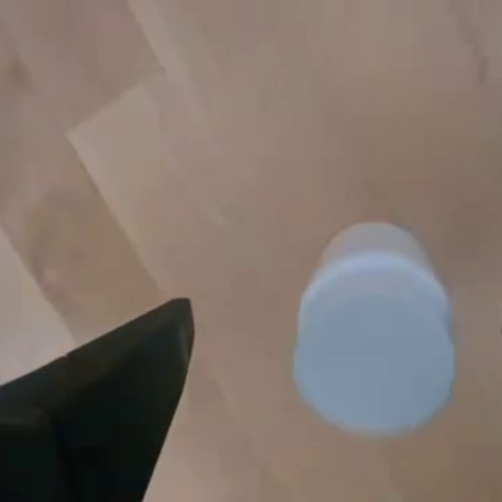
### Camera-to-bottle at (377, 328) range? A rough figure will do. Answer in a sentence.
The bottle at (377, 328) lies at roughly 10 cm from the camera.

